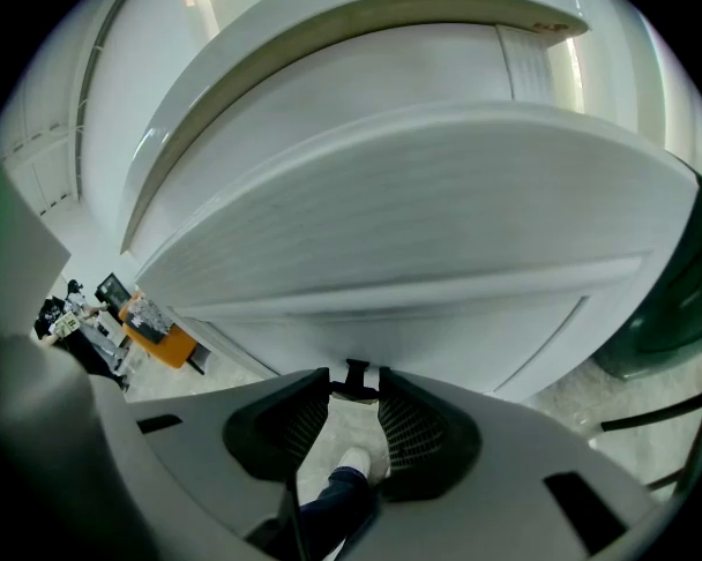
### depth check: pixel <239, 391> vs pixel <368, 418>, which is farther
pixel <368, 418>

### Estimate the distance that separates pixel <368, 418> and pixel <219, 367>. Use cm. Number only.
87.6

### From where the camera sits, does pixel <333, 414> lie nearer than pixel <204, 351>? Answer yes or no.
yes

### distance from camera to pixel <363, 420>, in cm? Number only.
47.3

### Looking at this photo, what's the depth of pixel <219, 367>, in cm? Number only.
79.5

